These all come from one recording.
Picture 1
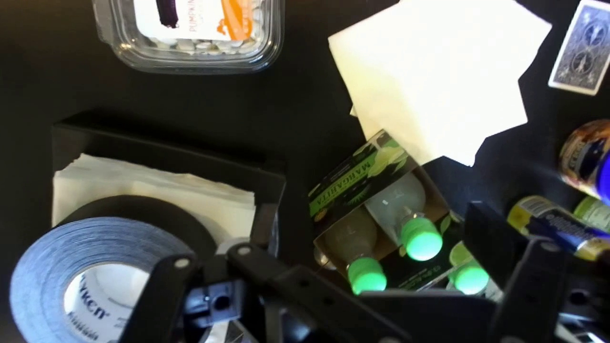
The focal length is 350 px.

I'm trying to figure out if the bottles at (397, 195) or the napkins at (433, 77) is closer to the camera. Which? the bottles
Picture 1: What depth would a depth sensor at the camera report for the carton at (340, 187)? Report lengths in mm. 345 mm
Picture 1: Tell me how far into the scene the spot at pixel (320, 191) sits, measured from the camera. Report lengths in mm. 373 mm
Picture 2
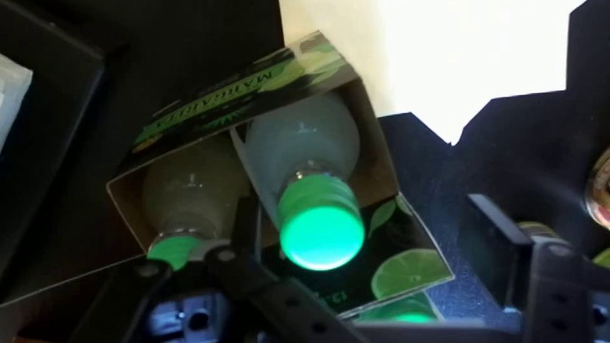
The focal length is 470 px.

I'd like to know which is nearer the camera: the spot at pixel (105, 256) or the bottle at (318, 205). the bottle at (318, 205)
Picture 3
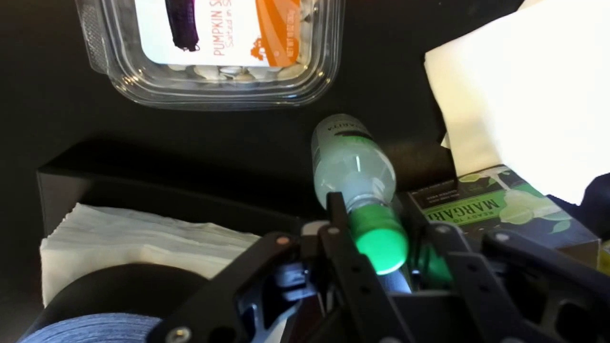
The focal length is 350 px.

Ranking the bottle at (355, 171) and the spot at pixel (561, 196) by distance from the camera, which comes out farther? the spot at pixel (561, 196)
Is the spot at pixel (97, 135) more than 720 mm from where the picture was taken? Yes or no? no
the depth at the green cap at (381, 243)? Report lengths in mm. 145 mm
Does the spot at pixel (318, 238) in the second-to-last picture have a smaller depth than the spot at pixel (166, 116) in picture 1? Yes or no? yes
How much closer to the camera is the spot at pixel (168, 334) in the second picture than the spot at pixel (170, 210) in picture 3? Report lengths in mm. 153 mm
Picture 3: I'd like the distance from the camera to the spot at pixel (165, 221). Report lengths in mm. 263 mm
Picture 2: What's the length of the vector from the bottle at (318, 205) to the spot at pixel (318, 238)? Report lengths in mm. 10 mm
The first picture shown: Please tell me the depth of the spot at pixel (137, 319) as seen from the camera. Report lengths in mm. 83 mm
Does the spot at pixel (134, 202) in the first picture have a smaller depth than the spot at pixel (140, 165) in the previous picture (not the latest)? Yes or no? no
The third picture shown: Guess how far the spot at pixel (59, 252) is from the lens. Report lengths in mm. 221 mm
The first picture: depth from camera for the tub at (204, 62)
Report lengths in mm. 304 mm
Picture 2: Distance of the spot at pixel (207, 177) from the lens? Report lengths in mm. 187 mm
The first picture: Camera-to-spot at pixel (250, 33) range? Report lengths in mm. 303 mm
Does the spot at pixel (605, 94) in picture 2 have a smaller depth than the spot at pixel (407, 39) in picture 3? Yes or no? no
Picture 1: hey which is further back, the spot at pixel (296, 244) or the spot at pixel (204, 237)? the spot at pixel (296, 244)
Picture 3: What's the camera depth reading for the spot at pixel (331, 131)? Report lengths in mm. 245 mm
